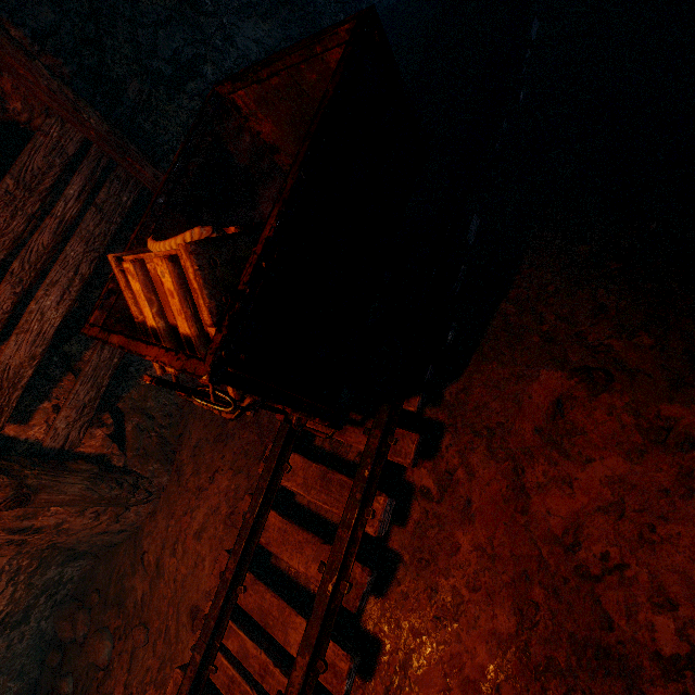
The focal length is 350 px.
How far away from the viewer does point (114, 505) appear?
3098 millimetres

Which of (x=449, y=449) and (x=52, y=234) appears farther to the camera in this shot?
(x=52, y=234)

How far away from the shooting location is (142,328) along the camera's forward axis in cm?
154

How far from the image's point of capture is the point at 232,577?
2283 mm

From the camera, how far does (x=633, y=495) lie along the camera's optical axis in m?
1.67

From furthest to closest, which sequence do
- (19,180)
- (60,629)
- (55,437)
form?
(60,629), (55,437), (19,180)

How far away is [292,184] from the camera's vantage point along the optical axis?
1.12 meters

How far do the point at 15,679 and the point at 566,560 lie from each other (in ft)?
16.0

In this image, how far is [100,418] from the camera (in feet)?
10.5

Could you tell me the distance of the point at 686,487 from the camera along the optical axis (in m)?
1.59

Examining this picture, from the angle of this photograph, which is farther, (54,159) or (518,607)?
(54,159)

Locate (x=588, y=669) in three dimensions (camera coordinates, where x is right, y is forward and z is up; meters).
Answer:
(1.11, 1.60, -1.48)

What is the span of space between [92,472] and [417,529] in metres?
2.69

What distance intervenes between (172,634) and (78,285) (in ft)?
9.49

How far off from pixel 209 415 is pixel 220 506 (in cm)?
90

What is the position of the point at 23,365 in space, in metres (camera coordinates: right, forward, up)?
(-2.49, 2.66, -0.14)

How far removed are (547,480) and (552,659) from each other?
2.63 ft

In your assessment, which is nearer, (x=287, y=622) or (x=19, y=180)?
(x=287, y=622)

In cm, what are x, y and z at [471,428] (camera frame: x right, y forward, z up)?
(80, 223, -52)

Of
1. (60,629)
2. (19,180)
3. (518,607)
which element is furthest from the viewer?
(60,629)

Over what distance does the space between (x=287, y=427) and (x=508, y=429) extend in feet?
4.80

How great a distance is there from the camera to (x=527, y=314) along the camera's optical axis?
87.9 inches

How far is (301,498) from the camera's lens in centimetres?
259
